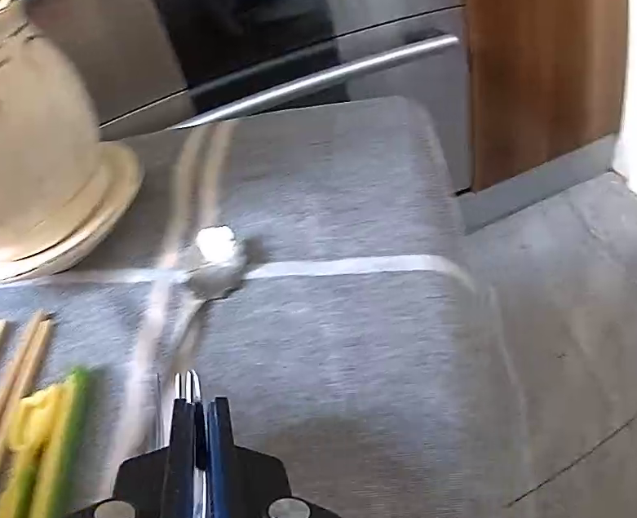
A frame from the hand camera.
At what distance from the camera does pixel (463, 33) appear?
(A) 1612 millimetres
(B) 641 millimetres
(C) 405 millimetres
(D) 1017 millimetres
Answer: B
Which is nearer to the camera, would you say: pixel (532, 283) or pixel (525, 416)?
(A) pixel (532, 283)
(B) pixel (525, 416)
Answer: B
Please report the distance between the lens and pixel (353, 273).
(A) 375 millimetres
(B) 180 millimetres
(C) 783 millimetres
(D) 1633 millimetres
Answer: B
